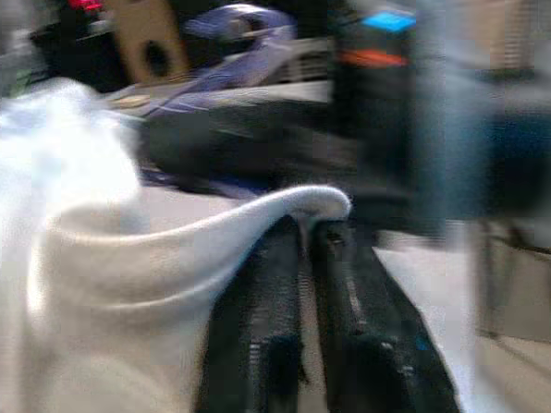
Q1. Depth check: is pixel (283, 266) in front of pixel (540, 402) from the camera's point of view?
A1. yes

Q2. Estimate how far pixel (540, 402) lies from pixel (283, 266) in the physical scene.
A2. Approximately 41.4 inches.

Q3. Determine whether pixel (327, 225) is located at a distance greater than 1.7 inches from the camera.
A3. yes

Q4. Check whether the distance from the camera to pixel (221, 224) is below 2 inches.
A4. no

Q5. What's the camera's distance to pixel (404, 297)?
A5. About 2.6 inches.

